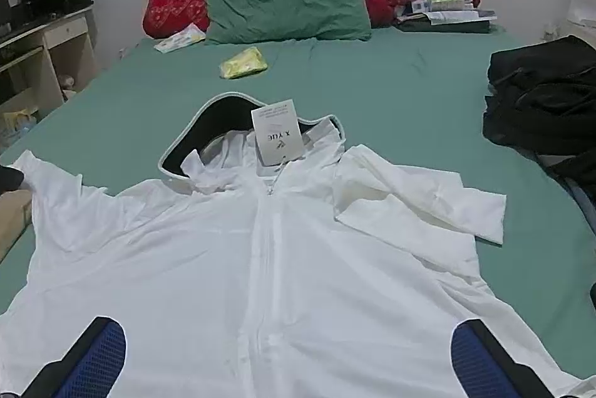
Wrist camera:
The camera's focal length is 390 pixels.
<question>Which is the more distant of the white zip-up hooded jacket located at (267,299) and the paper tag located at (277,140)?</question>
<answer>The paper tag.</answer>
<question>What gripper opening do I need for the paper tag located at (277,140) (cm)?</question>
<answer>6.3 cm.</answer>
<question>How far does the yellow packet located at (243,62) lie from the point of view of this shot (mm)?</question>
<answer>919 mm.</answer>
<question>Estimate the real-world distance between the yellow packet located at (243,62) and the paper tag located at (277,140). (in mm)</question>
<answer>486 mm.</answer>
